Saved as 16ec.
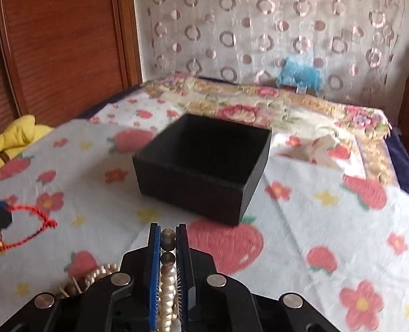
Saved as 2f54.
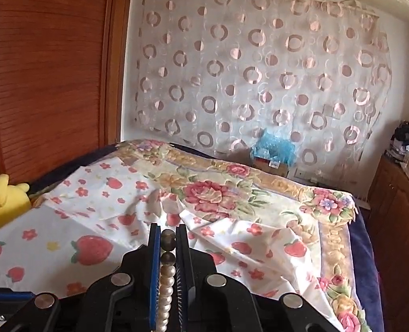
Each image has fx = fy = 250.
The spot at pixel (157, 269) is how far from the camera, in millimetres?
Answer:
84 millimeters.
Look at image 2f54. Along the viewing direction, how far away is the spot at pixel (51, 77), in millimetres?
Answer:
897 millimeters.
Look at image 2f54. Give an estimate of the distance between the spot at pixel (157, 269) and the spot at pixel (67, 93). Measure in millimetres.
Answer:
1202 millimeters.
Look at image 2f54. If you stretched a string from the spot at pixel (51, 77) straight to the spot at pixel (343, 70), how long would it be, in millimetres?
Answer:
1975 millimeters.
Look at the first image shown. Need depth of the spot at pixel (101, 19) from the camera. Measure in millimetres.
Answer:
1041 millimeters.
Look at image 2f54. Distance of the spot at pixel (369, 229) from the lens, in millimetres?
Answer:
1632 millimeters.
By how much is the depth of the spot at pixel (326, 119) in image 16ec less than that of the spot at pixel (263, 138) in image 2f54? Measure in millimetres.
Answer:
946 millimeters.
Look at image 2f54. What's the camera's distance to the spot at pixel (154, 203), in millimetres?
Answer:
1007 millimeters.
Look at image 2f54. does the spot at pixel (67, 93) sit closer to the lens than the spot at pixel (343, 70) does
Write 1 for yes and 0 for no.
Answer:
1
